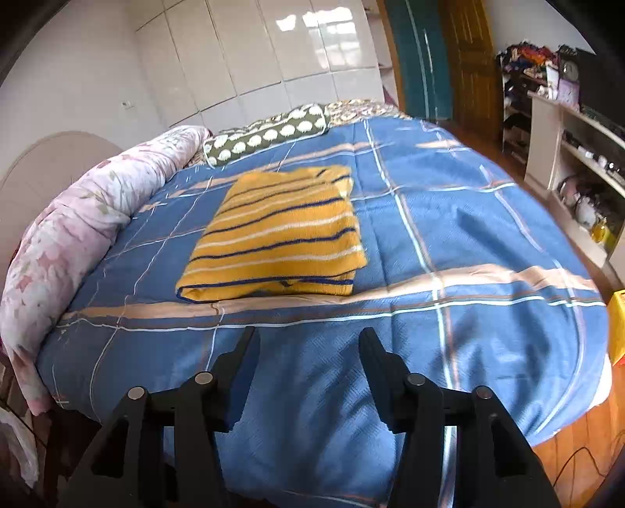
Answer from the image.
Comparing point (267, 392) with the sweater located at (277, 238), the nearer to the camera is point (267, 392).
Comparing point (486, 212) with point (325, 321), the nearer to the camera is point (325, 321).
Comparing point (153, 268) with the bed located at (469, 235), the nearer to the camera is the bed located at (469, 235).
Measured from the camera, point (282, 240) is 23.8 centimeters away.
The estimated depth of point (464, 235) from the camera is 23.6 centimeters.
